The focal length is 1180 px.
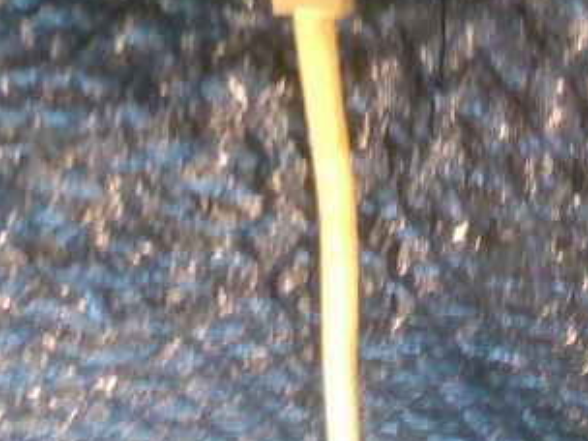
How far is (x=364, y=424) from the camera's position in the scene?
23.0 centimetres

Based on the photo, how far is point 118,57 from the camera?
0.587 feet

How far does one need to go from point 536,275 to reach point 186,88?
7.6 centimetres

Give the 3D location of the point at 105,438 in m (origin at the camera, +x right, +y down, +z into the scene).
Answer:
(-0.035, 0.040, 0.220)

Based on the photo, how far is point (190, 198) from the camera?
0.639 ft

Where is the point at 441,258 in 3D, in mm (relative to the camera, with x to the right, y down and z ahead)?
(26, 7, 211)

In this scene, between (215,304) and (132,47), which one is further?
(215,304)

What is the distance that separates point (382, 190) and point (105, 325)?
0.054m

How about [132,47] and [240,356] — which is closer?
[132,47]

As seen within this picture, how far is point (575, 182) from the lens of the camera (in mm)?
206

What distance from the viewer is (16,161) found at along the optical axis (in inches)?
7.31

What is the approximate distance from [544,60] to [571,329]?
0.059m

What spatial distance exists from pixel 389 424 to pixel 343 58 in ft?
0.263

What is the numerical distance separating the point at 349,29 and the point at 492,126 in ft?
0.104

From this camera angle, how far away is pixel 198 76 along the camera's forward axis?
7.21 inches

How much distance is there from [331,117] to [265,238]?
31 mm

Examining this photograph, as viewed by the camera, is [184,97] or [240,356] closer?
[184,97]

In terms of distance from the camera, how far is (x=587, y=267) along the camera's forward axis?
0.713 feet

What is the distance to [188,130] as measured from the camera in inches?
7.40

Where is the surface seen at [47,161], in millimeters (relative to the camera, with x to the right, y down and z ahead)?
(-39, -9, 187)

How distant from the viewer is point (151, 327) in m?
0.208
